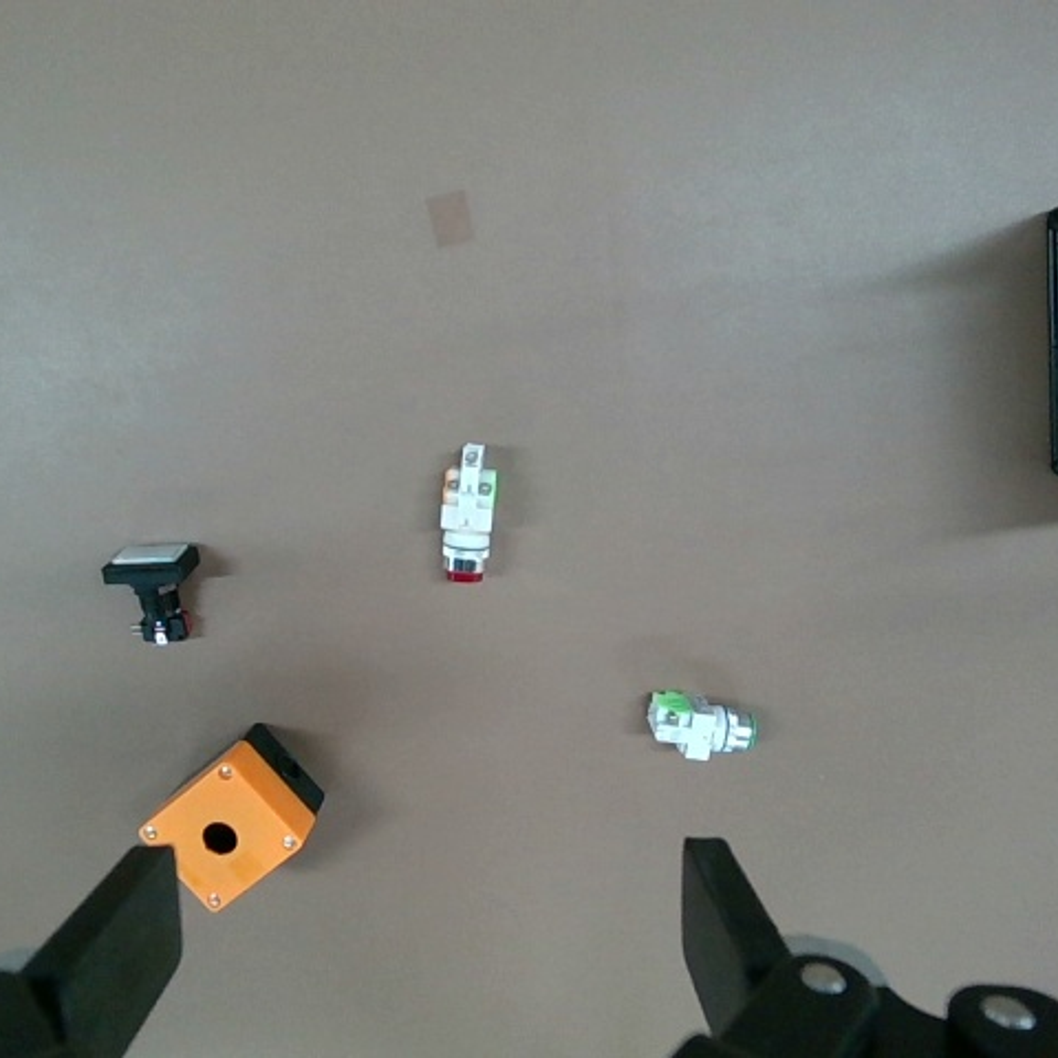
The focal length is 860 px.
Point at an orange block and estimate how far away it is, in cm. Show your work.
Location: (241, 816)
Edges: (198, 776), (277, 868)
Size in the image = sqrt((277 - 198)^2 + (868 - 776)^2) = 121 px
Physical size: about 7.4 cm
Distance = focal length * physical size / size in the image = 860 * 7.4 / 121 = 52.6 cm
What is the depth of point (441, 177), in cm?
50.0
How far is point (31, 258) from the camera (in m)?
0.52
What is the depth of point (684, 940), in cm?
14.8
